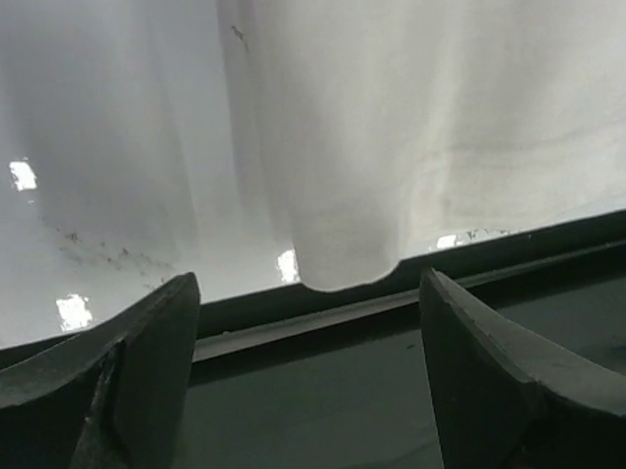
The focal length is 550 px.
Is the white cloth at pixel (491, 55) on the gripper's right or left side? right
